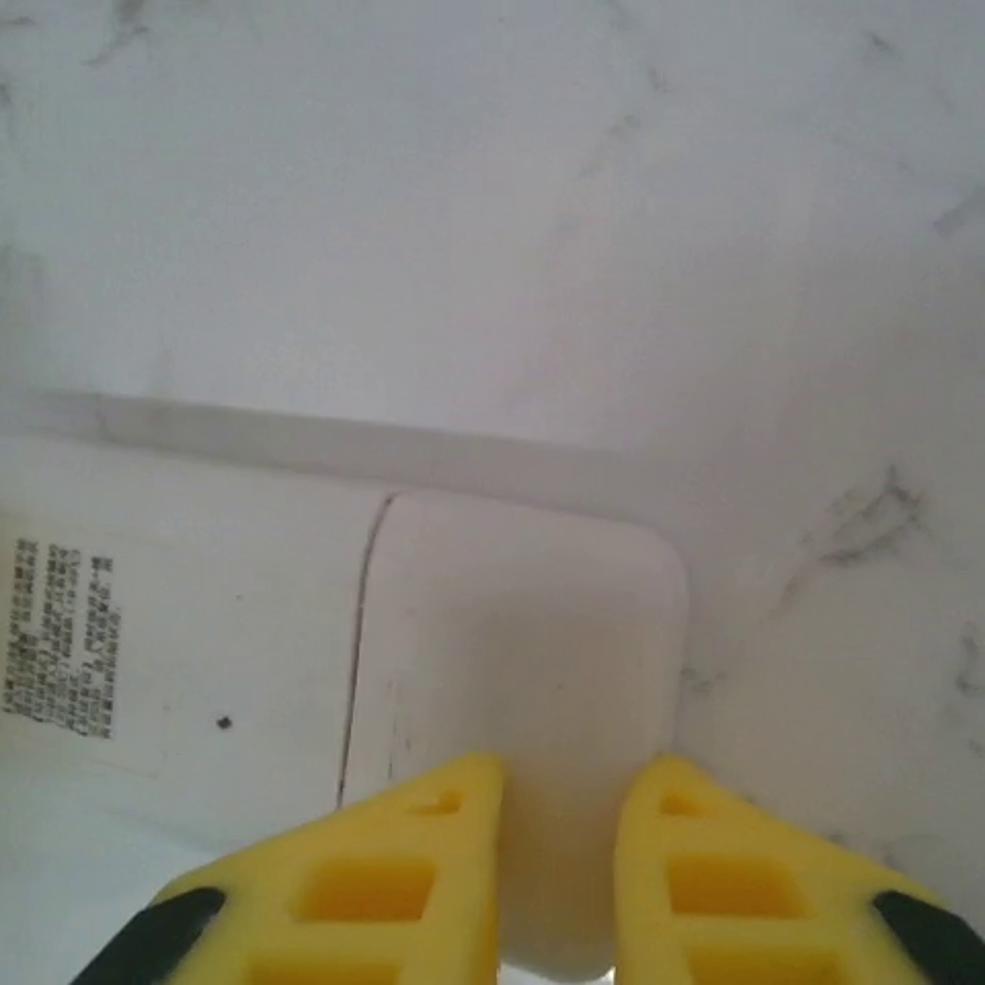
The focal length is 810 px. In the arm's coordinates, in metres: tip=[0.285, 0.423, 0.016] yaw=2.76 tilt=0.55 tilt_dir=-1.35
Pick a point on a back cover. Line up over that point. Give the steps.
Back cover: at (518, 618)
Where the gripper would land: (552, 810)
Gap right in the image ≈ -0.003 m
Gap up in the image ≈ 0.023 m
Image right, in the arm's axes = (cos(yaw), sin(yaw)) = (cos(2.76), sin(2.76)) = (-0.928, 0.372)
Image up, in the arm's axes = (-sin(yaw), cos(yaw)) = (-0.372, -0.928)
Move = gap right · image right + gap up · image up = -0.003 · (-0.928, 0.372) + 0.023 · (-0.372, -0.928) = (-0.006, -0.022) m
Goal = tip + move = (0.285, 0.423) + (-0.006, -0.022) = (0.279, 0.401) m
Distance to move = √((-0.006)² + (-0.022)²) = 0.023 m
Lined up to begin with (within 0.02 m)? 0.023 ≥ 0.02, so no
